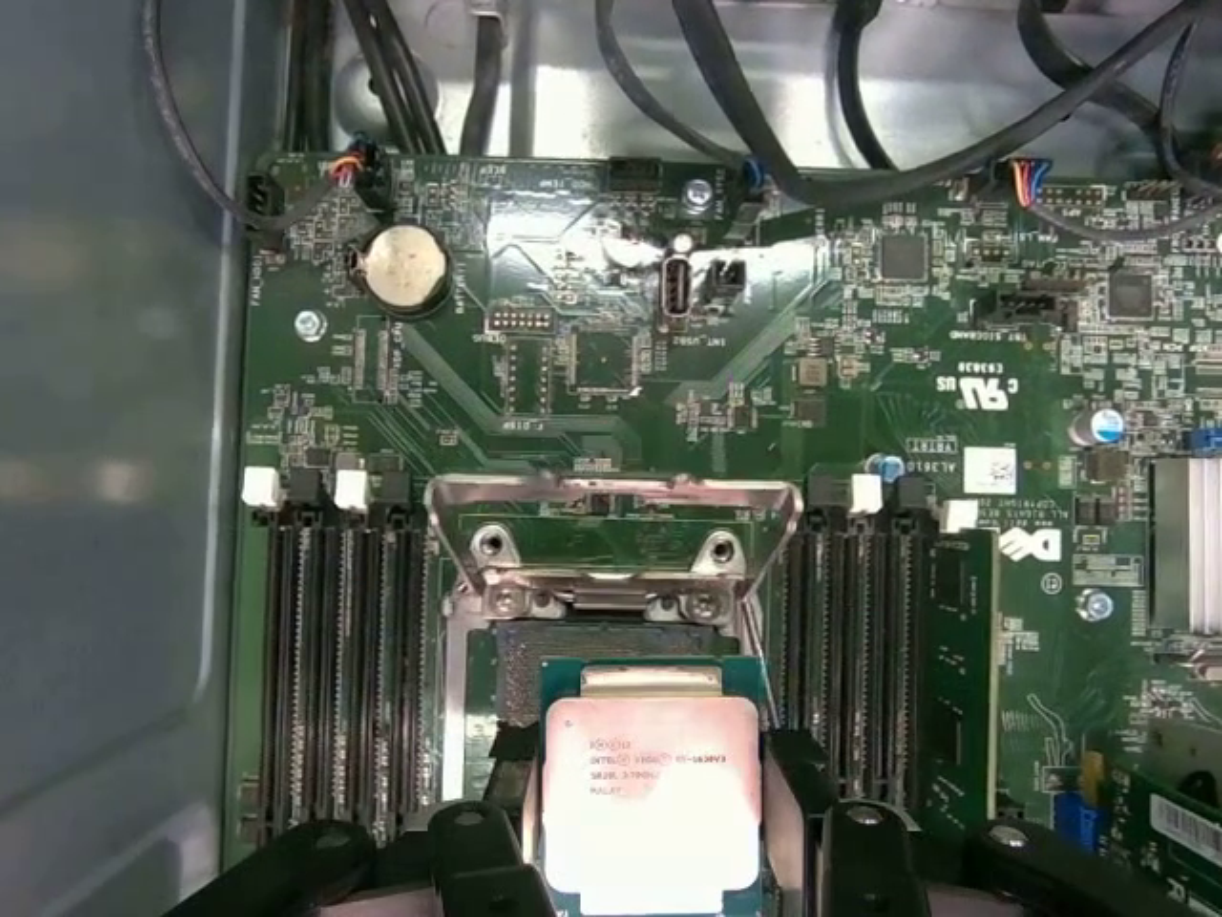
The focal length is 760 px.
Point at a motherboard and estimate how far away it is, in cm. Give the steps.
Location: (863, 453)
Edges: (245, 508), (1194, 508)
Size in the image = 1194 - 245 = 949 px
True size ≈ 22.3 cm
Depth = focal length × true size / size in the image = 760 × 22.3 / 949 = 17.9 cm
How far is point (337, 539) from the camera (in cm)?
18.0
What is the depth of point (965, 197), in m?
0.191
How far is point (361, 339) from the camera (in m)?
0.187
